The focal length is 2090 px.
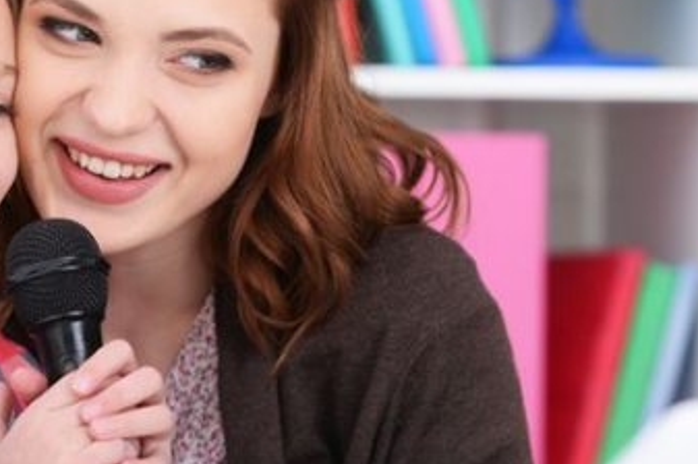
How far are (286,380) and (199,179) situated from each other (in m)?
0.17

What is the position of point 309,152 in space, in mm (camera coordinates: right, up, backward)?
(-31, 63, -1643)

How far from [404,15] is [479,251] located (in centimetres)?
27

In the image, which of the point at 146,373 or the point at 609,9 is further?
the point at 609,9

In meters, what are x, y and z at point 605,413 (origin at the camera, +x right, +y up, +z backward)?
(0.28, -0.20, -2.31)

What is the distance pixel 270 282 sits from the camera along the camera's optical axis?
1614 mm

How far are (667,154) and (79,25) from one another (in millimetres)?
1080

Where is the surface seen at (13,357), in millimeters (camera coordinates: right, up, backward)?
(-239, -89, -1472)

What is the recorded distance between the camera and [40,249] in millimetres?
1255

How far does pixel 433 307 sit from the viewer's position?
1605 mm

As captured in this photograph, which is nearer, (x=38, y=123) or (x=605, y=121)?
(x=38, y=123)

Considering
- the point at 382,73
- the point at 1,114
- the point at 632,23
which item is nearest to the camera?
the point at 1,114

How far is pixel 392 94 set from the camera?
2.25 metres

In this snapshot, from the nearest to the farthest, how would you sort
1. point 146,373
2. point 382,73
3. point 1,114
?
point 146,373, point 1,114, point 382,73

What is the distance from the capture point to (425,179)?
230 centimetres

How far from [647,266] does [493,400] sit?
748mm

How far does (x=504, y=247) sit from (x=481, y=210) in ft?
0.16

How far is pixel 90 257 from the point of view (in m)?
1.26

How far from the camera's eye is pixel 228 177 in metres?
1.57

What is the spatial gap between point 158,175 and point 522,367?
811 millimetres

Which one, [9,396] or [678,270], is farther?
[678,270]

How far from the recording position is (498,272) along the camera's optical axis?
2.26m

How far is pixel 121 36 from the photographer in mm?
1497
